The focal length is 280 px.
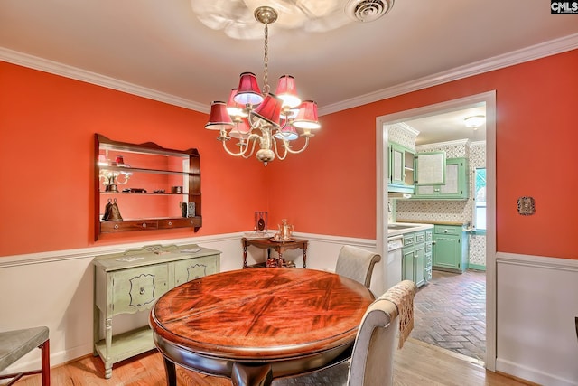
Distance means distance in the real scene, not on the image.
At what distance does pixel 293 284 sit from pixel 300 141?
2.23 meters

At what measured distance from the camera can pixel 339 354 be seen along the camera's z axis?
3.87ft

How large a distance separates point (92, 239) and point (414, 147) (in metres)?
4.56

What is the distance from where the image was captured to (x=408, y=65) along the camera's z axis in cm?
230

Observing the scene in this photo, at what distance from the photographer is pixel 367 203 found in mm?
2984

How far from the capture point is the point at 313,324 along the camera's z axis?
1271 millimetres

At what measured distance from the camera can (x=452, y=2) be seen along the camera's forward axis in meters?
1.56

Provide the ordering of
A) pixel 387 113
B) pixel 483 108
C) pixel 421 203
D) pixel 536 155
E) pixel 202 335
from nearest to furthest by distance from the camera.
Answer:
pixel 202 335, pixel 536 155, pixel 387 113, pixel 483 108, pixel 421 203

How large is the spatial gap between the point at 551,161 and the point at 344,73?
1.69 meters

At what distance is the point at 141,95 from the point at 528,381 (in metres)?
4.08

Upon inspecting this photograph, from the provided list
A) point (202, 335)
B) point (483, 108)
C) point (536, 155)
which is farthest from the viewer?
point (483, 108)

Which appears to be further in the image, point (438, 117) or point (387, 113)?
point (438, 117)

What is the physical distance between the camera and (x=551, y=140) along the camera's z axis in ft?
6.65

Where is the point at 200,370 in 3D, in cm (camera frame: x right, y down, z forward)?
(-36, 73, 115)

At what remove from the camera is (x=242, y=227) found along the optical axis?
3.66m

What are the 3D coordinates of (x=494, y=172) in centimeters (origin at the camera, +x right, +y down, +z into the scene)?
(166, -17, 225)

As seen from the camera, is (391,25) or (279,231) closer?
(391,25)

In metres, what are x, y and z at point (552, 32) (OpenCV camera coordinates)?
(1.76, -1.07, 1.86)

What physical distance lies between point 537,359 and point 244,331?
2280mm

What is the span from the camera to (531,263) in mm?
2088

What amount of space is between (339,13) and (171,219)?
242cm

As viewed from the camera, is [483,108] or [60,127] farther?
[483,108]

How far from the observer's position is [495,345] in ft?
7.29
